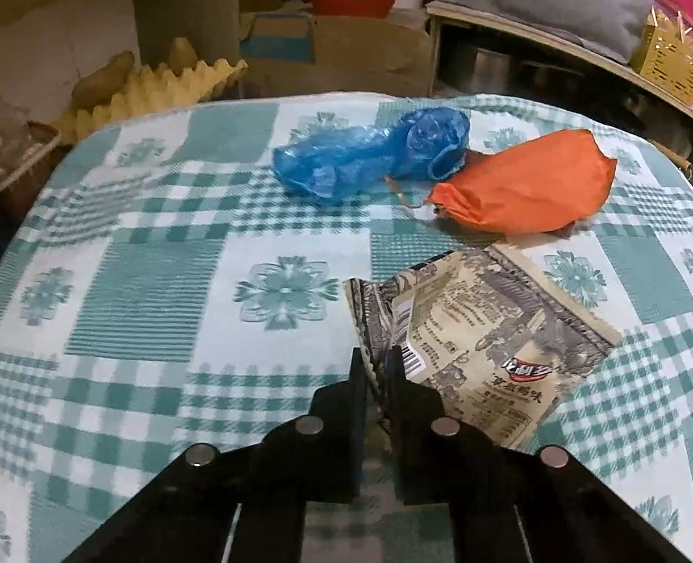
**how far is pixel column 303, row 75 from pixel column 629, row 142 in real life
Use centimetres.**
53.3cm

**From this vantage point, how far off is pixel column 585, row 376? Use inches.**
5.2in

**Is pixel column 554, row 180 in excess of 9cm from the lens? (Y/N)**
Y

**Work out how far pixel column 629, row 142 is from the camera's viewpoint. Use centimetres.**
29.3cm

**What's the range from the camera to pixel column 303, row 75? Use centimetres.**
55.2cm

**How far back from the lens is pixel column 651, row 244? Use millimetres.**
192mm

